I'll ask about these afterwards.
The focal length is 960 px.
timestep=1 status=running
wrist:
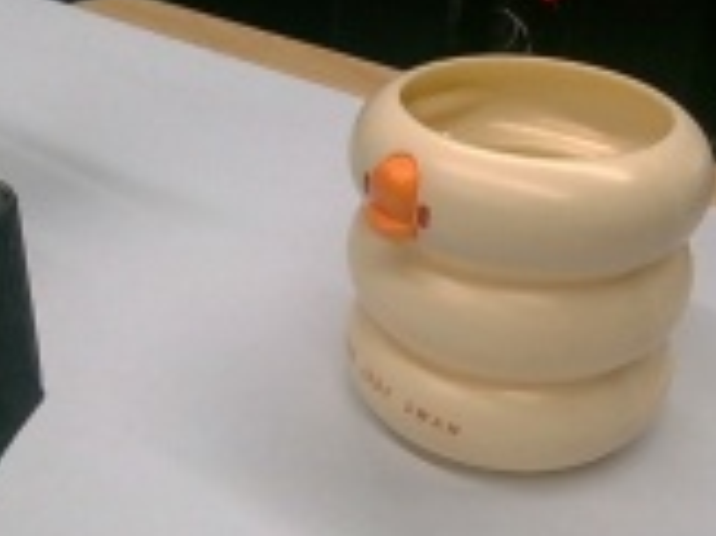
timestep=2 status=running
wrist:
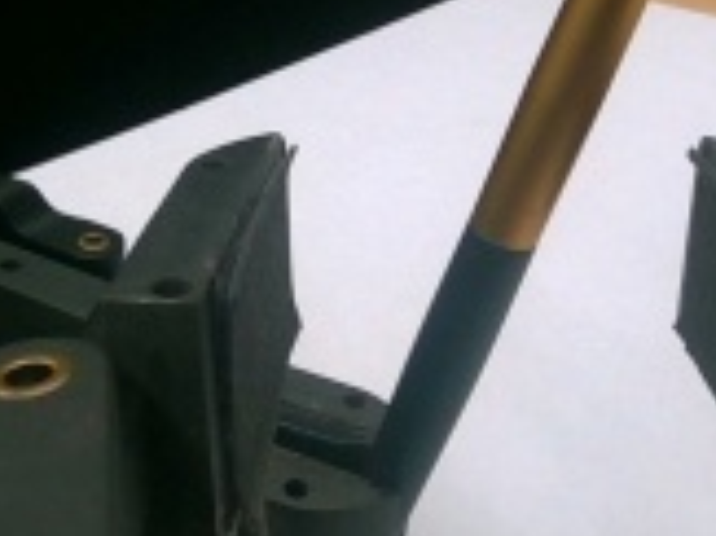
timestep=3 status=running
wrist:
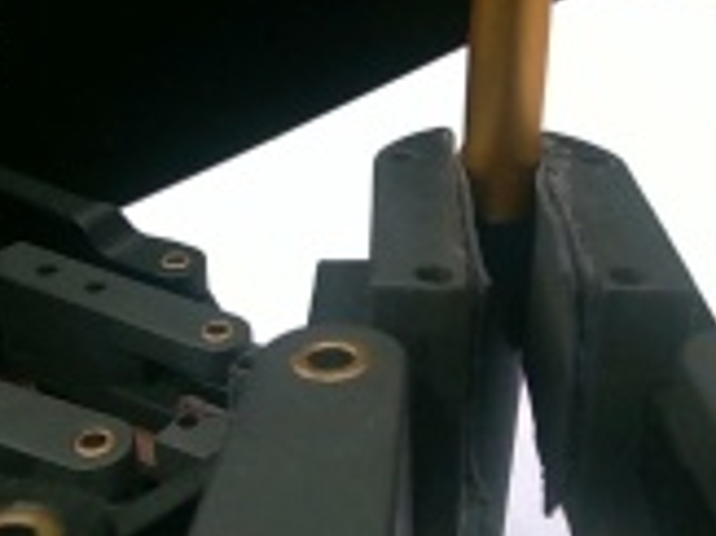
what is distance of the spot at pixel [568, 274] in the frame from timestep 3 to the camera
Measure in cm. ~8.3 cm
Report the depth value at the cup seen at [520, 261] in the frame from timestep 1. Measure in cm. ~23.6 cm
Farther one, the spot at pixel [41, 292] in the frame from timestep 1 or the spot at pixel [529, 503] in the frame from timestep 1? the spot at pixel [41, 292] in the frame from timestep 1
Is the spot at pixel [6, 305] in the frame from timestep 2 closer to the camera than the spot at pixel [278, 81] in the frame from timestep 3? yes
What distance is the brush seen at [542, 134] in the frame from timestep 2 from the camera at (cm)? ~8.9 cm
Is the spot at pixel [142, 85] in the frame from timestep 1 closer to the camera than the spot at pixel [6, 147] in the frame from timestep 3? yes
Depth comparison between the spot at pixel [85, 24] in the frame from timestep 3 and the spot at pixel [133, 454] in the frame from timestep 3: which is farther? the spot at pixel [85, 24] in the frame from timestep 3
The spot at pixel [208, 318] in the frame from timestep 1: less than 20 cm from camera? no
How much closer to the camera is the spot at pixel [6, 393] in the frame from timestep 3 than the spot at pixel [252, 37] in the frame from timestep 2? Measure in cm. 111.1 cm
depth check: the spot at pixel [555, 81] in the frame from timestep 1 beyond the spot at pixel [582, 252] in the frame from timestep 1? yes
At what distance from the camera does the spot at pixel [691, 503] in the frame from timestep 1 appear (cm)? ~27.2 cm
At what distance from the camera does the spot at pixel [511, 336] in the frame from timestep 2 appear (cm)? ~30.8 cm
